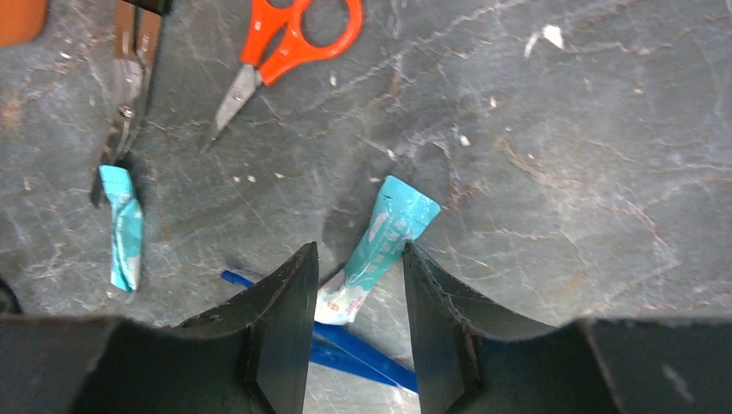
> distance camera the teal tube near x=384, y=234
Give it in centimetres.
About 14.8 cm.
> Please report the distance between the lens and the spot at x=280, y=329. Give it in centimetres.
Close to 7.9 cm.
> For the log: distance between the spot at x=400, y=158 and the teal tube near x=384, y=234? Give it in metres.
~0.030 m
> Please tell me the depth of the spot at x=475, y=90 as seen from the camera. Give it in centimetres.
Close to 12.8 cm.
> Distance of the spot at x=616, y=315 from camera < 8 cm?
no
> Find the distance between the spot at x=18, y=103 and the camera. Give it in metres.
It's about 0.182 m away.
